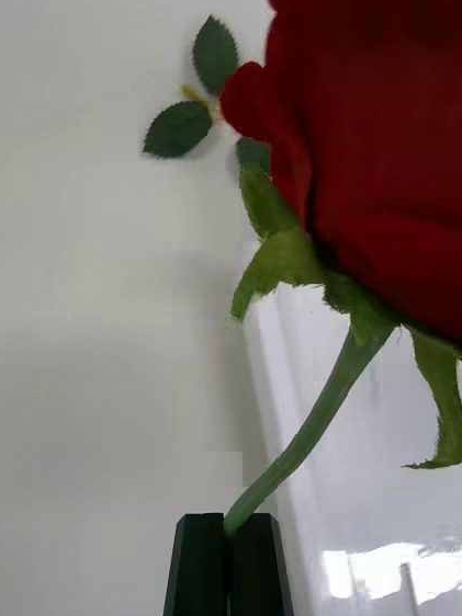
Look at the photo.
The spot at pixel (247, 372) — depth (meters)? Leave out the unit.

0.269

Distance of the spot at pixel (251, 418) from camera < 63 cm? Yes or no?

Yes

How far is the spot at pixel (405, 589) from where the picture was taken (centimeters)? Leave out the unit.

27.2

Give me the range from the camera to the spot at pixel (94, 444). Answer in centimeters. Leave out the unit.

25.4

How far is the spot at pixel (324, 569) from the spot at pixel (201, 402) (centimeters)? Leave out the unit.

13.0

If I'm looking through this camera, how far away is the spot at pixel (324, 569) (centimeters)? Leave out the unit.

26.7

